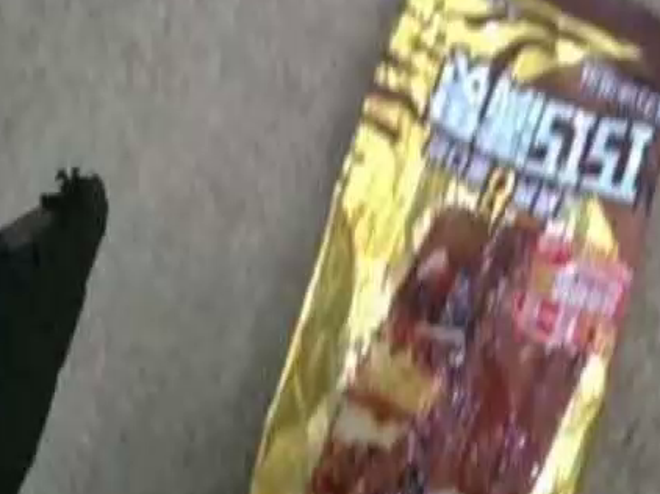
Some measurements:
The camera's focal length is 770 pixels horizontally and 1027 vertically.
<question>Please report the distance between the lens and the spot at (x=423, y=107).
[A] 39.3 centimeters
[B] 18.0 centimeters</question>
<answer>[B] 18.0 centimeters</answer>
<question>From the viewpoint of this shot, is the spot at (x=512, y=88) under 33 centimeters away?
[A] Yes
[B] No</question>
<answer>[A] Yes</answer>
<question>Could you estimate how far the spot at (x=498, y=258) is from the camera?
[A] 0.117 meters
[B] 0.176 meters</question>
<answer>[B] 0.176 meters</answer>
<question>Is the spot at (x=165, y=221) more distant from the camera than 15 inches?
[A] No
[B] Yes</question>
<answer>[A] No</answer>
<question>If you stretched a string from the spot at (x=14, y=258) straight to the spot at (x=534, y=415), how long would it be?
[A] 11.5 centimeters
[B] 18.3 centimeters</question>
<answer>[A] 11.5 centimeters</answer>
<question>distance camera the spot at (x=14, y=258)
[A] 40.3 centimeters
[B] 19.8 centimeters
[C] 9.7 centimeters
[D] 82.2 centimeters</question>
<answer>[C] 9.7 centimeters</answer>
